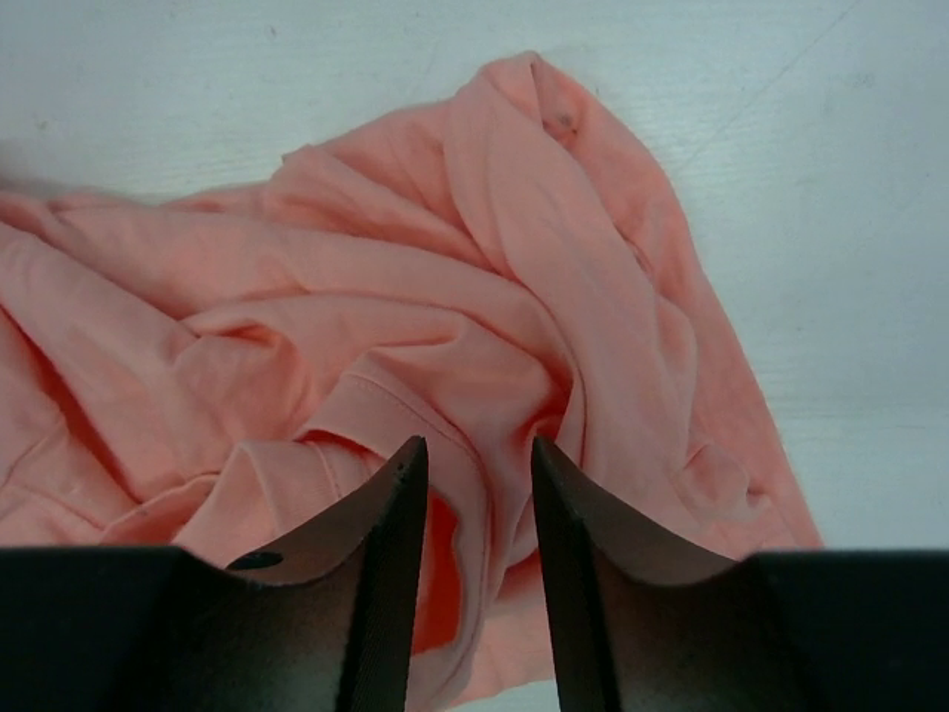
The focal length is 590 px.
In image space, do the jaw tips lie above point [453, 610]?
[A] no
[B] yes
B

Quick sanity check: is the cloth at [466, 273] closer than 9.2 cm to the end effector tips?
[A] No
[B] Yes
B

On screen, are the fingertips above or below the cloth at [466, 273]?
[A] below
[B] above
A

